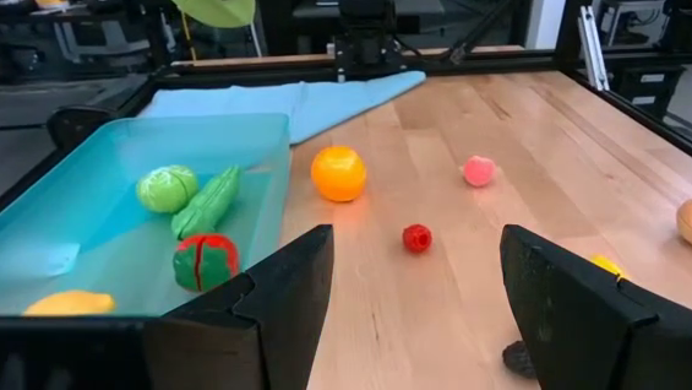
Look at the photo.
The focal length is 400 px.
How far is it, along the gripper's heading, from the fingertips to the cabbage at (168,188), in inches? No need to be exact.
9 in
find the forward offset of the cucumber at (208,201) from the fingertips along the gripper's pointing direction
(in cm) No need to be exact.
22 cm
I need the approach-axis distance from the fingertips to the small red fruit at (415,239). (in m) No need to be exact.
0.19 m
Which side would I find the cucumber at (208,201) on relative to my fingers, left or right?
left
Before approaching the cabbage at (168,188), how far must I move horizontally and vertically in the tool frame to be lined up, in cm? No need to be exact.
21 cm left and 8 cm down
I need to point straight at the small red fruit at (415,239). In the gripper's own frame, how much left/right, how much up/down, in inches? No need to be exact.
1 in right and 4 in down
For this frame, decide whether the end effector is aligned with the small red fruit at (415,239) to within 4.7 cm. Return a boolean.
false
